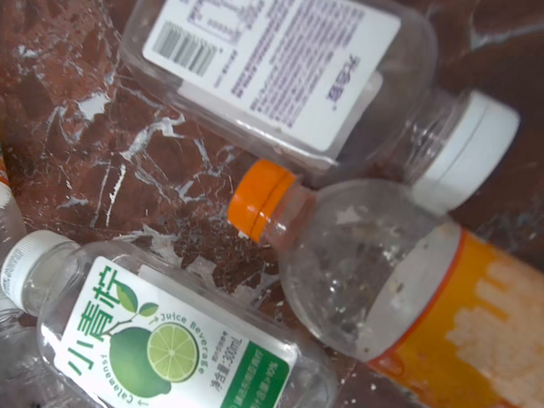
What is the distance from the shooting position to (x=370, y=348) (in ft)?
0.391

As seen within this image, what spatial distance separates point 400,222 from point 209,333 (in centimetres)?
7.9

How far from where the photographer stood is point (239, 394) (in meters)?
0.127

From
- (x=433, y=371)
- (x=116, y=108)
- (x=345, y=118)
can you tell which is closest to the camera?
(x=433, y=371)

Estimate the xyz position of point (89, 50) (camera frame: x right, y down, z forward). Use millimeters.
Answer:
(-114, -90, 200)

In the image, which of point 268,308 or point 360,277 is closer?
point 360,277

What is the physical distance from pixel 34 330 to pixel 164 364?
0.080 metres

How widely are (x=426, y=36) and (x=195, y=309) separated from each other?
12.8cm

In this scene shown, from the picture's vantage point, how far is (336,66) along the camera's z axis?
142 mm

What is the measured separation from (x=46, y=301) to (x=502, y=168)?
8.26 inches

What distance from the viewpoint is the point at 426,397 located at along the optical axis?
118 mm

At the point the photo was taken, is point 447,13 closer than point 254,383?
No

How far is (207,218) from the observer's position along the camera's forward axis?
0.593 feet

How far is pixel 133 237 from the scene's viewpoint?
7.17 inches

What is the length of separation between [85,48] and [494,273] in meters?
0.227

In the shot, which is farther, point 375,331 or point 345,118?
point 345,118

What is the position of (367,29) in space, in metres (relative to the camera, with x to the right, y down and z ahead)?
(0.033, -0.060, 0.143)

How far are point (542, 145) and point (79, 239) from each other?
0.750 ft

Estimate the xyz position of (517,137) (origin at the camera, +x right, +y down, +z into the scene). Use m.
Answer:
(0.101, -0.025, 0.176)

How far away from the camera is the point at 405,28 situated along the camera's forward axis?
0.467 ft

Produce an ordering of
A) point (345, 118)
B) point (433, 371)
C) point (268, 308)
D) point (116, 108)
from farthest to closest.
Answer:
point (116, 108), point (268, 308), point (345, 118), point (433, 371)

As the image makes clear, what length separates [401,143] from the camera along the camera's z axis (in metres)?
0.145

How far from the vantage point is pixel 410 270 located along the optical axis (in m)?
0.117
